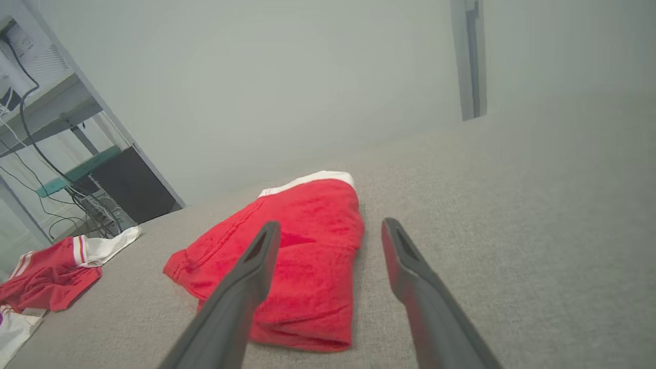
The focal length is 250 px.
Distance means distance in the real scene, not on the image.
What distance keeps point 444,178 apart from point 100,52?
0.91 meters

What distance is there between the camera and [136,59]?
2.139 feet

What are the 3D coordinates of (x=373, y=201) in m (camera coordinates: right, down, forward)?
(0.050, -0.005, 0.280)

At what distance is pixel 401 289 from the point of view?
85 millimetres

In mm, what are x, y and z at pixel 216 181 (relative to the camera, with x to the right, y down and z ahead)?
(-379, -85, 858)

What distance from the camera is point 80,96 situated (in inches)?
30.82

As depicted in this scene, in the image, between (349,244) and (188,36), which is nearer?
(349,244)

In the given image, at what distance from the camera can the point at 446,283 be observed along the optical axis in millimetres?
175

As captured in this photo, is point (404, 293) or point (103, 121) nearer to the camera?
point (404, 293)

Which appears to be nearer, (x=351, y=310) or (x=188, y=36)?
(x=351, y=310)

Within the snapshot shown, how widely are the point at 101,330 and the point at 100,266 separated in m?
0.21

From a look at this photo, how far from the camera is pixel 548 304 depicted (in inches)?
5.64

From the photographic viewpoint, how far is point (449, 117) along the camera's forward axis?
0.67 m

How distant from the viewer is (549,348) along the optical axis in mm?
129

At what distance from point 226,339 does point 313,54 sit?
0.69m

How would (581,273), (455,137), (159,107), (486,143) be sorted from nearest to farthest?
(581,273) → (486,143) → (455,137) → (159,107)

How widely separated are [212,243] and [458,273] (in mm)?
201

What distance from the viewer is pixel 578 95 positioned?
0.33 meters

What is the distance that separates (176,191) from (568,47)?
1.19 metres

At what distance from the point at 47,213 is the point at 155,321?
2733 mm

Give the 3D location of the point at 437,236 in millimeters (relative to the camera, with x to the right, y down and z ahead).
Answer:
(91, 25, 210)

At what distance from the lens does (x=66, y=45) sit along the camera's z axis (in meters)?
0.64

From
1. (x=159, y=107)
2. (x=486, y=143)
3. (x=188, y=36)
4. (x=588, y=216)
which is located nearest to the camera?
(x=588, y=216)
